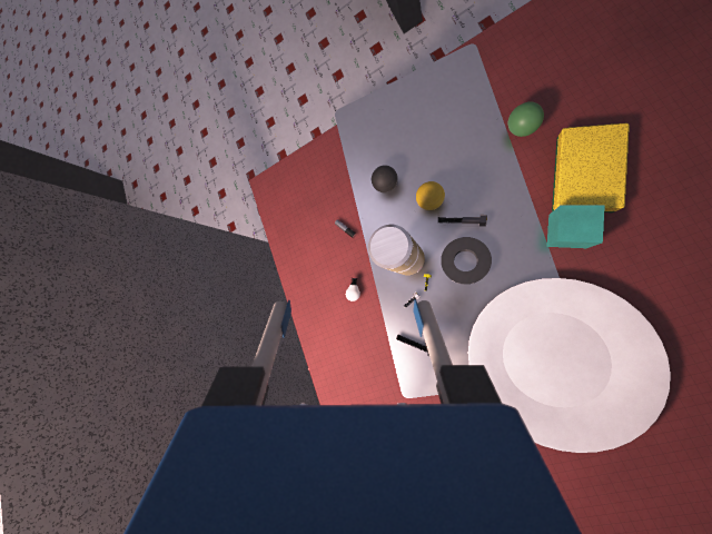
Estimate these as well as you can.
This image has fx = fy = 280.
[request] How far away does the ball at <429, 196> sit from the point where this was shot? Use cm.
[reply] 40.6 centimeters.
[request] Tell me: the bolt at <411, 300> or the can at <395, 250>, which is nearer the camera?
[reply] The can.
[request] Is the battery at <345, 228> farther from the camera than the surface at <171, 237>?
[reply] No.
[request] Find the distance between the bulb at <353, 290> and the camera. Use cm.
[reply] 45.5 centimeters.
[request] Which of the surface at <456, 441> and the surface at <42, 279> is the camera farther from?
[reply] The surface at <42, 279>.
